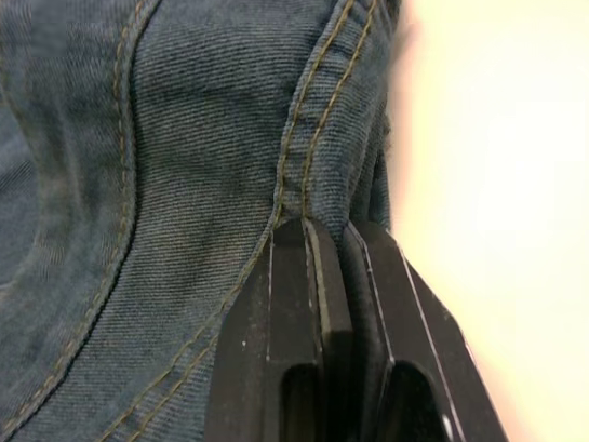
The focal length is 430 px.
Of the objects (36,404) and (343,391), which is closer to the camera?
(343,391)

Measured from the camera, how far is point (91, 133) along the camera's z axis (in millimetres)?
112

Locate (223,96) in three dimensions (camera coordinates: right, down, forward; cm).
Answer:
(-1.6, -2.9, 9.8)

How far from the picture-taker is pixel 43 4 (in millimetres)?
109

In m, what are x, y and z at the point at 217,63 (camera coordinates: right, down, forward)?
(-0.017, -0.036, 0.096)

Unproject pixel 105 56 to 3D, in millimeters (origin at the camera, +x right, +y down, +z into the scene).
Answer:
(-45, -39, 102)

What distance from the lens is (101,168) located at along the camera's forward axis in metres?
0.12

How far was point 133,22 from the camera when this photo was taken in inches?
4.02

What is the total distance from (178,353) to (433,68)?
0.11 m

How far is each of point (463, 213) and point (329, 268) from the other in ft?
0.18

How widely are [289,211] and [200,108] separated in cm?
3.3

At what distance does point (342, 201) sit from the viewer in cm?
9.2

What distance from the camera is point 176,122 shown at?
0.339ft

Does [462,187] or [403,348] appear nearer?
[403,348]

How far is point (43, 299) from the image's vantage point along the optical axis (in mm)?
122

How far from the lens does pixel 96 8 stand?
106 millimetres

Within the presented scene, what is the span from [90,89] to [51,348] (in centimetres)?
6.6

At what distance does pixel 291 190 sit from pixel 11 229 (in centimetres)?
11.7

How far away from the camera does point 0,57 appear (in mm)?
116

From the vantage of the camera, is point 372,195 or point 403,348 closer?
point 403,348

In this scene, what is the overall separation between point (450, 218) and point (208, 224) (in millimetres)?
62
